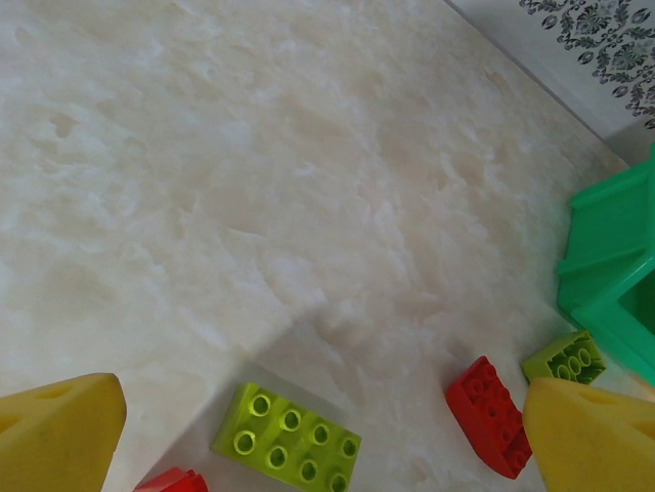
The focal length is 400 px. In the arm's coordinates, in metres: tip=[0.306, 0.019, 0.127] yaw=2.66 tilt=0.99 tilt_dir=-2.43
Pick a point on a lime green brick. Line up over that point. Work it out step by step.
Lime green brick: at (267, 433)
Spot straight below the gripper: (202, 414)
Error right in the image: about 0.025 m
Error up in the image: about -0.007 m
Image right, in the arm's axes = (cos(yaw), sin(yaw)) = (cos(2.66), sin(2.66)) = (-0.886, 0.463)
Image up, in the arm's axes = (-sin(yaw), cos(yaw)) = (-0.463, -0.886)
Move = error right * image right + error up * image up = 0.025 * (-0.886, 0.463) + (-0.007) * (-0.463, -0.886) = (-0.019, 0.018) m
New position = tip + move = (0.306, 0.019) + (-0.019, 0.018) = (0.287, 0.037) m
Length of the move = sqrt((-0.019)^2 + 0.018^2) = 0.026 m
Lined up already (within 0.02 m)? 0.026 >= 0.02, so no
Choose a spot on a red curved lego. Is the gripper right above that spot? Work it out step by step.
Red curved lego: at (485, 412)
Spot straight below the gripper: (202, 414)
Error right in the image: about 0.158 m
Error up in the image: about 0.005 m
Image right, in the arm's axes = (cos(yaw), sin(yaw)) = (cos(2.66), sin(2.66)) = (-0.886, 0.463)
Image up, in the arm's axes = (-sin(yaw), cos(yaw)) = (-0.463, -0.886)
Move = error right * image right + error up * image up = 0.158 * (-0.886, 0.463) + 0.005 * (-0.463, -0.886) = (-0.142, 0.069) m
New position = tip + move = (0.306, 0.019) + (-0.142, 0.069) = (0.164, 0.088) m
Length of the move = sqrt((-0.142)^2 + 0.069^2) = 0.158 m
Lined up (within 0.02 m)? 0.158 >= 0.02, so no
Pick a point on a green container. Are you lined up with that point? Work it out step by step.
Green container: at (606, 272)
Spot straight below the gripper: (202, 414)
Error right in the image: about 0.281 m
Error up in the image: about 0.107 m
Image right, in the arm's axes = (cos(yaw), sin(yaw)) = (cos(2.66), sin(2.66)) = (-0.886, 0.463)
Image up, in the arm's axes = (-sin(yaw), cos(yaw)) = (-0.463, -0.886)
Move = error right * image right + error up * image up = 0.281 * (-0.886, 0.463) + 0.107 * (-0.463, -0.886) = (-0.299, 0.035) m
New position = tip + move = (0.306, 0.019) + (-0.299, 0.035) = (0.007, 0.054) m
Length of the move = sqrt((-0.299)^2 + 0.035^2) = 0.301 m
Lined up (within 0.02 m)? 0.301 >= 0.02, so no
